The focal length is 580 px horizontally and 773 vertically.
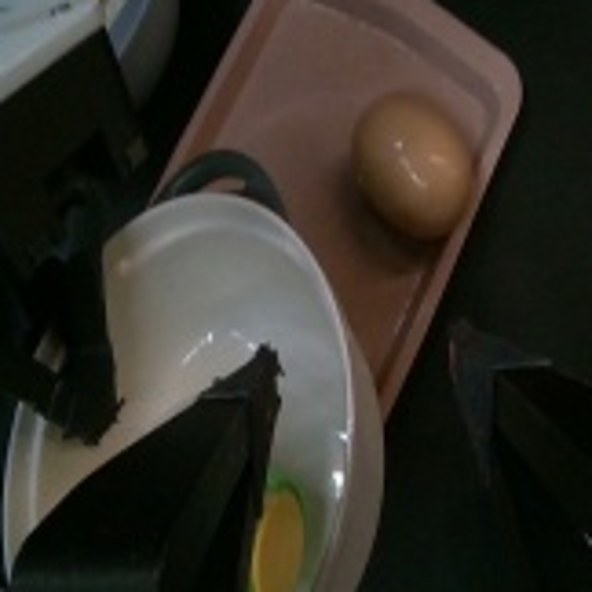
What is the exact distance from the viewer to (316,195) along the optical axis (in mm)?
312

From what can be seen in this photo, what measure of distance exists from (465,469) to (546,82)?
15.9cm

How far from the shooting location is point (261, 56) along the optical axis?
0.335 metres

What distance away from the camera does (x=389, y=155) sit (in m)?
0.268

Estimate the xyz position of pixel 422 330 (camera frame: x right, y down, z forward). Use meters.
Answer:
(0.061, 0.013, 0.275)

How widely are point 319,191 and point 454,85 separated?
0.085 m

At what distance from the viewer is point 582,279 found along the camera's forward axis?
0.269m

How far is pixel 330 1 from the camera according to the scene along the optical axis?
32.7 cm

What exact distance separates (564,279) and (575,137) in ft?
0.192

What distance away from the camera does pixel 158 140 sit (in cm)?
34.9

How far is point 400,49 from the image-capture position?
0.314m

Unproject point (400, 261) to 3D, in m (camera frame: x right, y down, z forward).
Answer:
(0.054, -0.013, 0.293)

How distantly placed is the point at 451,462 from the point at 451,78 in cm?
15.2

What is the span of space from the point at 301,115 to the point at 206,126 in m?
0.053

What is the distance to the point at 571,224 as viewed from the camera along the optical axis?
0.904 feet

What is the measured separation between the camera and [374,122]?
0.901ft

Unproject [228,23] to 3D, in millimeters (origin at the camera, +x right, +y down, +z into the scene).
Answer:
(-41, -125, 352)

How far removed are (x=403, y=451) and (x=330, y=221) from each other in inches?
3.86
